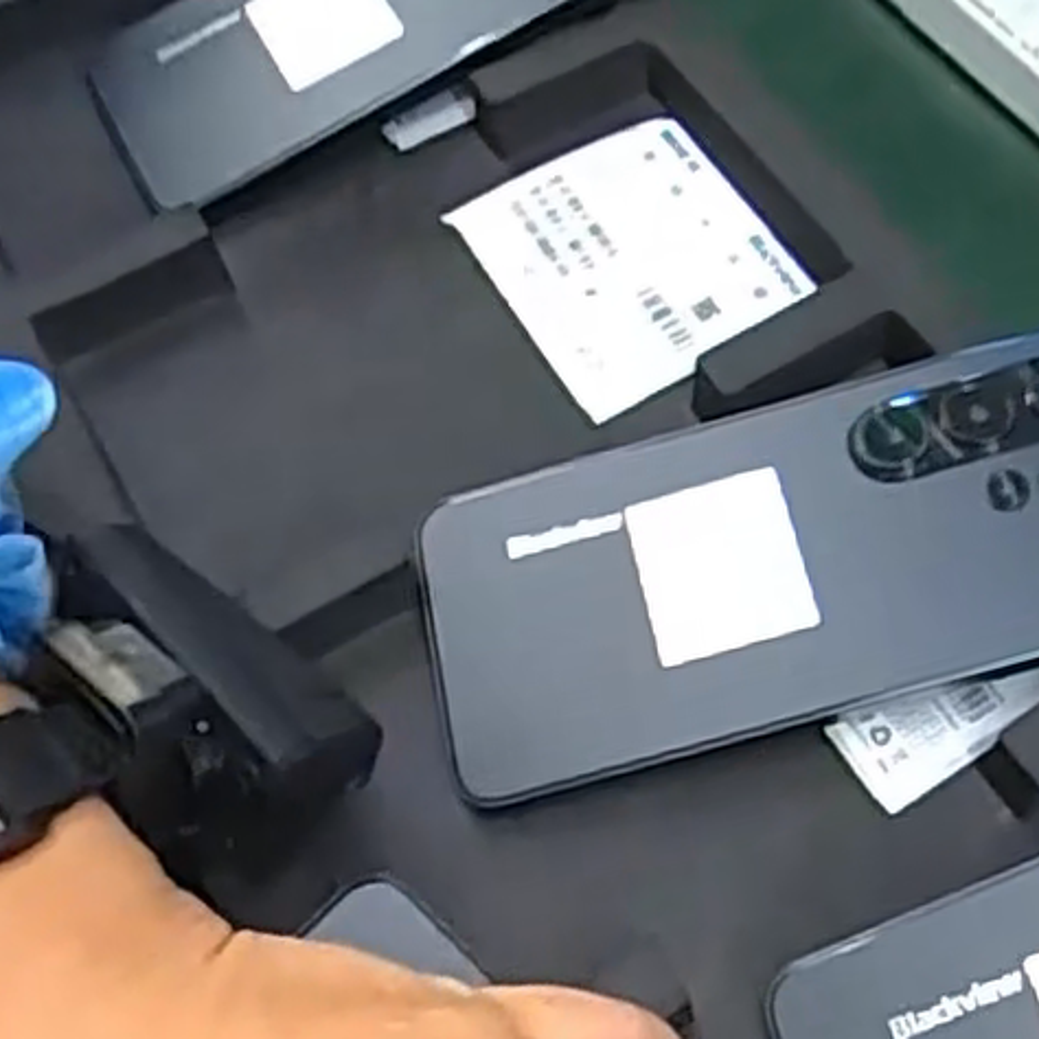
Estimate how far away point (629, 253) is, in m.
0.388
